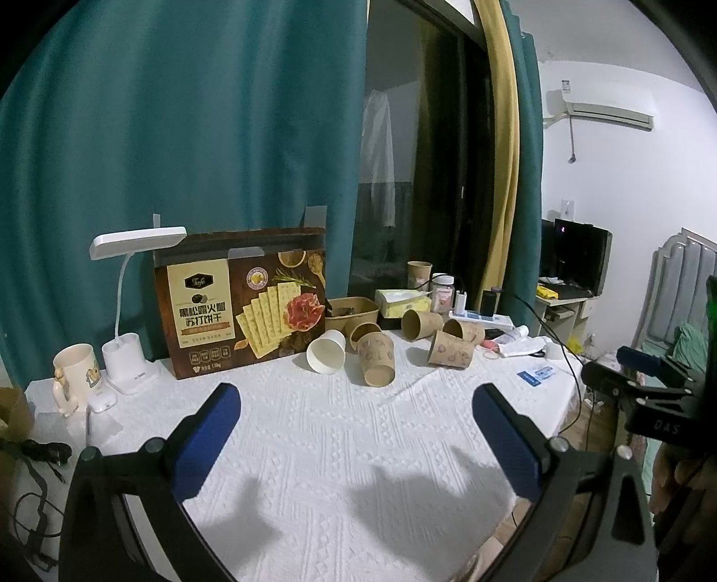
Operator: Which way should the white desk lamp slide to get closer to the centre of the photo, left or right?
Robot: Right.
Operator: Would the white desk lamp have to move rightward in the picture to reach its centre?
Robot: Yes.
